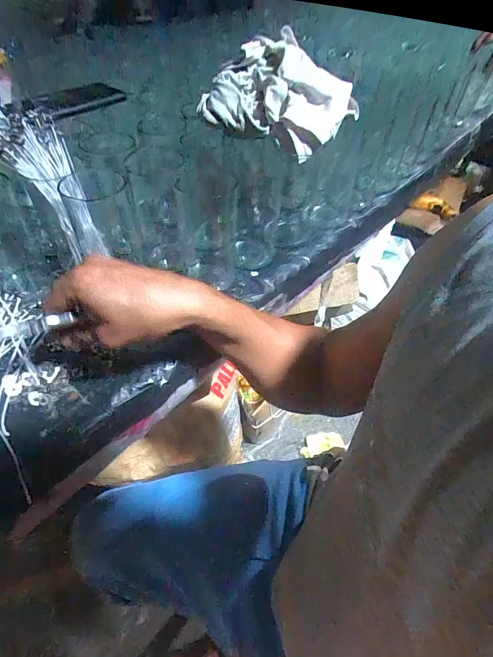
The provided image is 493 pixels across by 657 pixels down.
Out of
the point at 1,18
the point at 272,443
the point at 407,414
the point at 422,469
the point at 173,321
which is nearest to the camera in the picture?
the point at 422,469

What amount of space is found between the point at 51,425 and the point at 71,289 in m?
0.14

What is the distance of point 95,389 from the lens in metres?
0.36

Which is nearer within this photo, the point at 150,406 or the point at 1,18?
the point at 150,406

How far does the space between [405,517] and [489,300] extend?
141 mm

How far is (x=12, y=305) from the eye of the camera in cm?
40.0

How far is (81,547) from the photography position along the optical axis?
0.49 metres

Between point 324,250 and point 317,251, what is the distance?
2.0 cm

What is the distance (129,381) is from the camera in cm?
37.2

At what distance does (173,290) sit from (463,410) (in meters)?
0.23

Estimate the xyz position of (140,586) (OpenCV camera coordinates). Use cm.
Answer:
(-14.1, 34.3, 46.9)

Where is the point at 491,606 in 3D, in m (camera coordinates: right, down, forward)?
(0.119, 0.136, 0.172)

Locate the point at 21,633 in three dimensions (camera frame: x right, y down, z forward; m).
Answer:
(-0.487, 0.662, 0.765)

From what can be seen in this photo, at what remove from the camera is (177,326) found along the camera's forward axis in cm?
31.4

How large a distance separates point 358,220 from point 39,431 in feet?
1.81

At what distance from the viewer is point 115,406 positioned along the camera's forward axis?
1.170 ft

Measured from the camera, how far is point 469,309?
8.57 inches

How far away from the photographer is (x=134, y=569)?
47.6cm

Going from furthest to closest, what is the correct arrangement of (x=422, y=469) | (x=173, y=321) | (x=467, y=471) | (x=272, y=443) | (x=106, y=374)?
(x=272, y=443) > (x=106, y=374) > (x=173, y=321) > (x=422, y=469) > (x=467, y=471)

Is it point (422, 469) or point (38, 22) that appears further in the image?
point (38, 22)

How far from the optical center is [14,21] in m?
0.69

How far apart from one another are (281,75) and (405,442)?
46.8 centimetres

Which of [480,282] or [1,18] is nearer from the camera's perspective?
[480,282]
